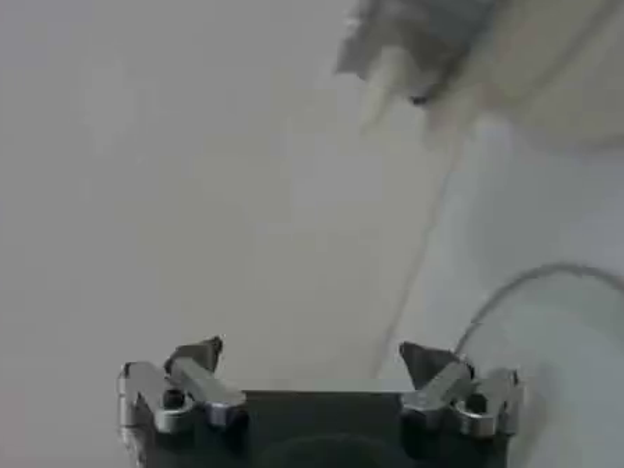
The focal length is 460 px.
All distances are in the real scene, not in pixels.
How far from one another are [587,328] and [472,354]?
0.502 ft

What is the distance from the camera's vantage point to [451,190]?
25.65 inches

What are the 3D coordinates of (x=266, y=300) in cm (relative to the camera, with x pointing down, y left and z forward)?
(10.2, 7.1, 70.9)

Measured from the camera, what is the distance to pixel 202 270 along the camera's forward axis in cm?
69.8

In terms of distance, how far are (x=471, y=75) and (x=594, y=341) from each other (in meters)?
0.203

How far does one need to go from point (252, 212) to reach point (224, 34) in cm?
25.5

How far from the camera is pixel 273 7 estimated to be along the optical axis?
2.083 ft

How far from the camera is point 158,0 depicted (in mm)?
627

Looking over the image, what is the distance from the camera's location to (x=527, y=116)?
34.7 centimetres

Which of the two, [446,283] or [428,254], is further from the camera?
[428,254]

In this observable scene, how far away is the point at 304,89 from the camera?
25.87 inches

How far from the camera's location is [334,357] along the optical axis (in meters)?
0.726

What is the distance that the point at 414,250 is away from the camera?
0.701 meters

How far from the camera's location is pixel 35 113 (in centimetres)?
64.6

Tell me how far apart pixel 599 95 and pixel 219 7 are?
1.664 feet

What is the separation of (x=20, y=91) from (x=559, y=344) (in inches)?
28.62

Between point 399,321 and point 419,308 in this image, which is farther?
point 399,321

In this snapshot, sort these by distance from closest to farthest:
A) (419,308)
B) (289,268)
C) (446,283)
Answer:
(446,283)
(419,308)
(289,268)

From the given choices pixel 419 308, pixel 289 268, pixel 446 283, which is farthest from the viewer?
pixel 289 268

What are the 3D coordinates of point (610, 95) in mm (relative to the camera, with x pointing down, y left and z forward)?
(-89, -193, 305)

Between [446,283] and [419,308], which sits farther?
[419,308]

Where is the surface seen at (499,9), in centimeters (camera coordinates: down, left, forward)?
(-12.6, -10.5, 26.1)

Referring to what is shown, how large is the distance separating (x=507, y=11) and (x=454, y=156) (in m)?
0.422
